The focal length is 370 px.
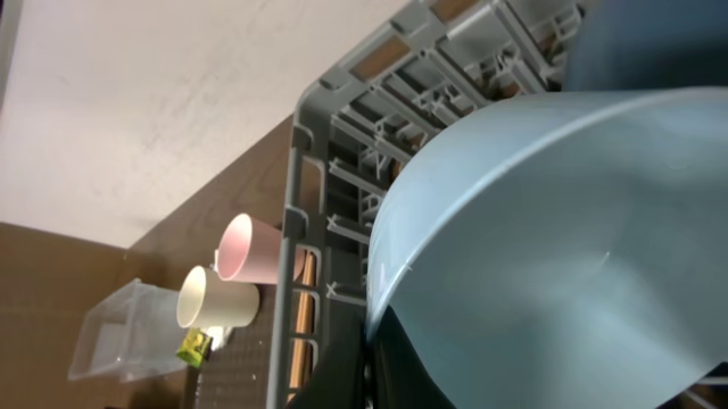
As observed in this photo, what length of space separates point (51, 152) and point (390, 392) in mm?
932

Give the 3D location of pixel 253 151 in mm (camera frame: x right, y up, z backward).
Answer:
(-204, 98, -699)

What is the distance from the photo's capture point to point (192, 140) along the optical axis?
2.279ft

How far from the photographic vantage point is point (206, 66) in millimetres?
539

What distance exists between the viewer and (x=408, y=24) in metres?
0.326

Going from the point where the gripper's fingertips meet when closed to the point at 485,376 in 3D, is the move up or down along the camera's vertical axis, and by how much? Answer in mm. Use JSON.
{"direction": "down", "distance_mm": 33}

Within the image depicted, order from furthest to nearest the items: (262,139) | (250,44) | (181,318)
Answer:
(262,139)
(250,44)
(181,318)

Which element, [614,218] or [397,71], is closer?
[614,218]

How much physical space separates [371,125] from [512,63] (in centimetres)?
21.1

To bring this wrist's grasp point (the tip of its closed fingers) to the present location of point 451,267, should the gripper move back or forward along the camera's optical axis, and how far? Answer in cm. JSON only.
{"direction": "forward", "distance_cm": 4.9}

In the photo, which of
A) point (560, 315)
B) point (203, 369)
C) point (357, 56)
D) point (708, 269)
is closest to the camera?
point (708, 269)

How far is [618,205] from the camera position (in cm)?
13.7

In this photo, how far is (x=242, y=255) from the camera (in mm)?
446

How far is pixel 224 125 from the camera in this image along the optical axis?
65.7cm

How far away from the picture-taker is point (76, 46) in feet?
1.677

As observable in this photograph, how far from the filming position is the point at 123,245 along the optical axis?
1.167 m

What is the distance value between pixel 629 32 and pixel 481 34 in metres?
0.170

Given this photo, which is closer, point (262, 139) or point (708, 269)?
point (708, 269)

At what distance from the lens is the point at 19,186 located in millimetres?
856

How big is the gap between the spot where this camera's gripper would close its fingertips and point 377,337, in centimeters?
2.0

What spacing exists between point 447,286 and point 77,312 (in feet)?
4.163

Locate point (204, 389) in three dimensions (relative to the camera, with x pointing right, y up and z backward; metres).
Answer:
(-0.228, -0.271, -0.534)

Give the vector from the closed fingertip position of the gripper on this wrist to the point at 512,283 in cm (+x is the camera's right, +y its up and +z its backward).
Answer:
(6.3, 0.1, -5.8)

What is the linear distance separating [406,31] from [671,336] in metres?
0.293

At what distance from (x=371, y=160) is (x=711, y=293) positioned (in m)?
0.320

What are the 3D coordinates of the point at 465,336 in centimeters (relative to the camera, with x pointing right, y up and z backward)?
(4.2, -5.4, -14.8)
